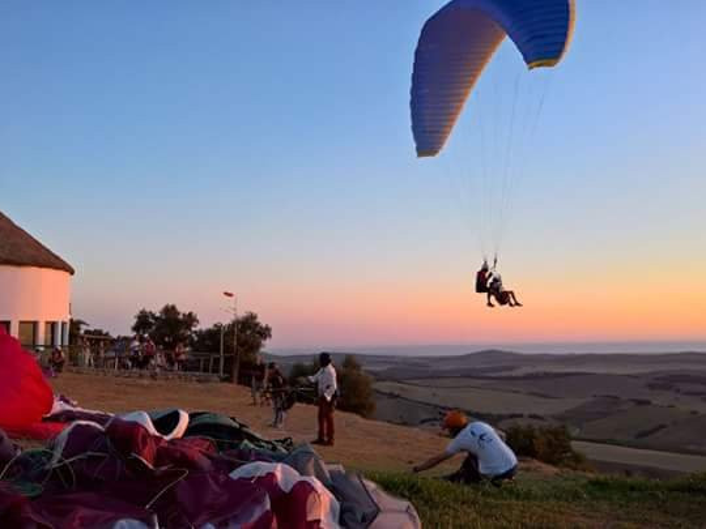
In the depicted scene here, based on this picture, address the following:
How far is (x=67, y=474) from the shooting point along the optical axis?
4.13 meters

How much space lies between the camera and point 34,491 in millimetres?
3924

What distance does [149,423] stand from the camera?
15.4ft

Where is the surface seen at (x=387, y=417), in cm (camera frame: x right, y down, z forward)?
(184, 808, 4110)

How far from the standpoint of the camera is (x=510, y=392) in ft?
223

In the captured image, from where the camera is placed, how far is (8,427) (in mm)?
5979

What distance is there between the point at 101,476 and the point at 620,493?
624cm

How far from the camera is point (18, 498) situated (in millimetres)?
3593

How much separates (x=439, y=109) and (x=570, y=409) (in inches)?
1798

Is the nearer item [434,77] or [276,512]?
[276,512]

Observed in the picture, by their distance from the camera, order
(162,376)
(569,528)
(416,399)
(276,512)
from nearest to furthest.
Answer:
(276,512) → (569,528) → (162,376) → (416,399)

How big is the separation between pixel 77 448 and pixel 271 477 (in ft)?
3.49

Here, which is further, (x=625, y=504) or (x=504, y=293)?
(x=504, y=293)

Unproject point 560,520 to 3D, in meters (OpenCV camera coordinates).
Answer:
(1.75, 2.16, 6.54)

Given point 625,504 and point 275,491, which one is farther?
point 625,504

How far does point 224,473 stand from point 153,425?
1033 millimetres

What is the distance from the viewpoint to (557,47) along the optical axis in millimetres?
8860

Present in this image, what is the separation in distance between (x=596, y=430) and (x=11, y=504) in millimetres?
42880

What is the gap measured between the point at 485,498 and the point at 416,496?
29.4 inches

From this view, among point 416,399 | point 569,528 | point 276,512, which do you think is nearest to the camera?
point 276,512

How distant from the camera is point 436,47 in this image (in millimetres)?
11918

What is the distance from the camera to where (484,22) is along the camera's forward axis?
11.7m

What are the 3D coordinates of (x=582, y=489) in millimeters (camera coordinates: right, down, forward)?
(2535, 2483, 8552)
